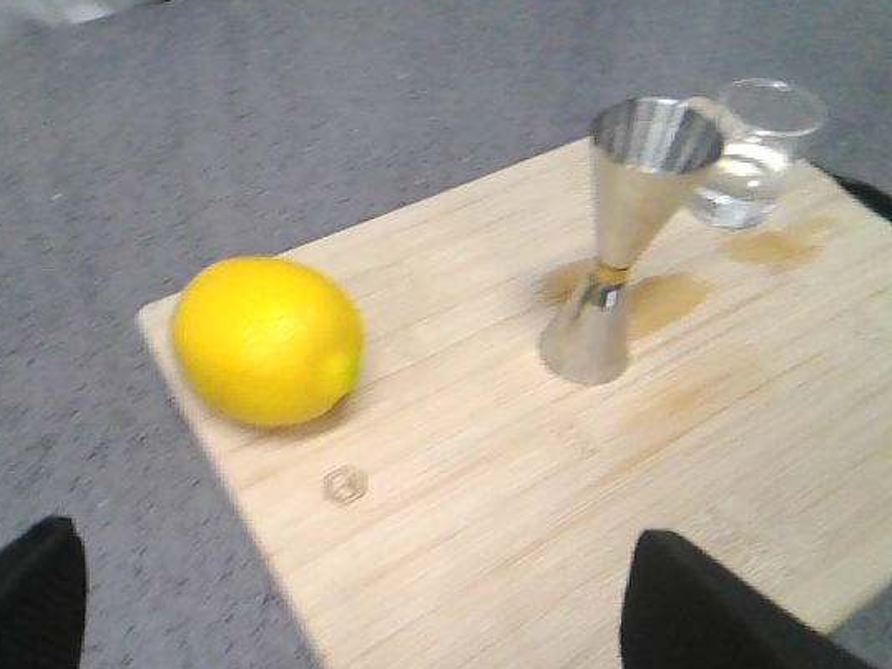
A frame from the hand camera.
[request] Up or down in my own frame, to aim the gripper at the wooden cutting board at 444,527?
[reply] down
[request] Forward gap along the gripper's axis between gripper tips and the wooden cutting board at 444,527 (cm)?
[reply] 17.5 cm
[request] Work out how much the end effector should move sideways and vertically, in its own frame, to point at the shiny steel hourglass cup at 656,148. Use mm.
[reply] 111 mm to the right; 35 mm up
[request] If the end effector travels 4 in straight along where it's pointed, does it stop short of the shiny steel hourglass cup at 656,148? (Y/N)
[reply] Y
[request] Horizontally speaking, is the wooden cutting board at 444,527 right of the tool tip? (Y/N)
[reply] Y
